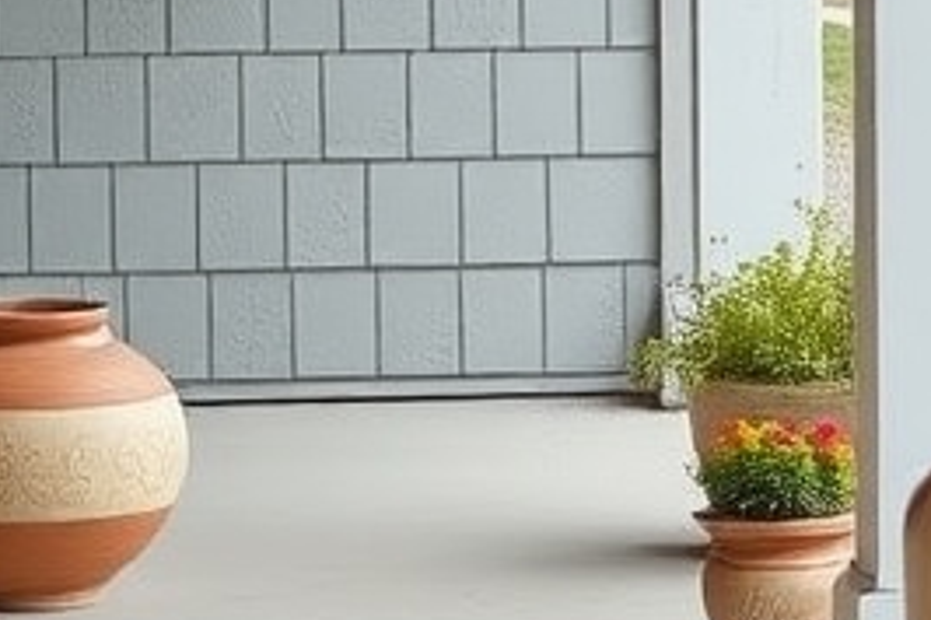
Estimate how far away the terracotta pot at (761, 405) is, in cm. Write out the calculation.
Endpoints: (687, 421), (857, 405)
True size ~ 27.2 cm
Size in the image = sqrt((857 - 687)**2 + (421 - 405)**2) = 171 px
Focal length ~ 4270 px
Depth = focal length * true size / size in the image = 4270 * 27.2 / 171 = 679.2 cm
